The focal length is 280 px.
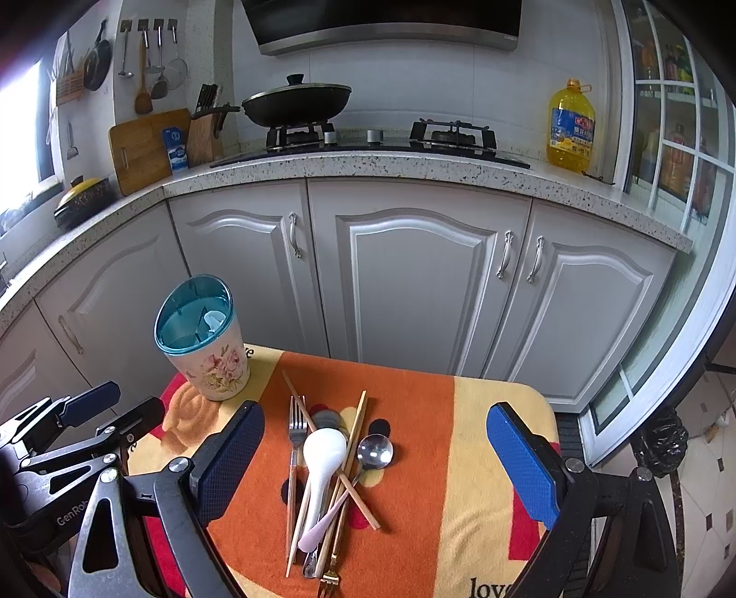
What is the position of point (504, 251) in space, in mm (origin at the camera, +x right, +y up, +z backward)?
(267, 148, -508)

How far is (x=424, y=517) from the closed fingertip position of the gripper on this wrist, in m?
0.208

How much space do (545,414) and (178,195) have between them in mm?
923

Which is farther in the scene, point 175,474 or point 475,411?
point 475,411

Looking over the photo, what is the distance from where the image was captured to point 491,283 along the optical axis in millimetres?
565

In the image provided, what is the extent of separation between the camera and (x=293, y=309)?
748 mm

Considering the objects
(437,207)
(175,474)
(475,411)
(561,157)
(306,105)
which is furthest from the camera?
(561,157)

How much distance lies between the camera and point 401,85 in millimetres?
719

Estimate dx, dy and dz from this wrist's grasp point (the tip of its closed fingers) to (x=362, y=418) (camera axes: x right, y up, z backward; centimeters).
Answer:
(-1.2, -7.8, -21.2)

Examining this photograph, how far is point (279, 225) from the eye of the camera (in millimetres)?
586

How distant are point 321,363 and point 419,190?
13.75 inches

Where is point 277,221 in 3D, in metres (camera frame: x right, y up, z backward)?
(-0.208, 0.235, -0.579)

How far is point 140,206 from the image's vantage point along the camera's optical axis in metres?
0.481

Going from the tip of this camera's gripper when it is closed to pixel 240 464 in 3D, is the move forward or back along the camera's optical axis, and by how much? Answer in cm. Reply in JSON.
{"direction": "back", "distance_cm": 4.1}

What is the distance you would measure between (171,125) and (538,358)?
1.474m

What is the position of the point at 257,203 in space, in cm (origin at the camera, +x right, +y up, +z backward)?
(-25.3, 27.4, -55.6)

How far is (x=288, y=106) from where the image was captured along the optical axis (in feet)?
1.782

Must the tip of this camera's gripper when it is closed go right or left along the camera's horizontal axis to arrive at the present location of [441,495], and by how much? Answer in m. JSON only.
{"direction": "right", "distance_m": 0.077}

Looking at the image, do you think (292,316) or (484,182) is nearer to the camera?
(484,182)

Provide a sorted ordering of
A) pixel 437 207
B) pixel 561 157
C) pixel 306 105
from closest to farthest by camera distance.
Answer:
pixel 437 207 → pixel 306 105 → pixel 561 157

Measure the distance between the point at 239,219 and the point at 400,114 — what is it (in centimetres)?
67.9

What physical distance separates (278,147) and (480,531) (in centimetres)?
93.3

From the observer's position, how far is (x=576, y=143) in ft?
1.887

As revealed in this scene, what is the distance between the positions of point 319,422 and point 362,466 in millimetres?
80

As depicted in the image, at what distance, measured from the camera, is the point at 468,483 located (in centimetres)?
27.1

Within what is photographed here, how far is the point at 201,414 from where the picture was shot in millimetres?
340

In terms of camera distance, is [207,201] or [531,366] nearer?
[207,201]
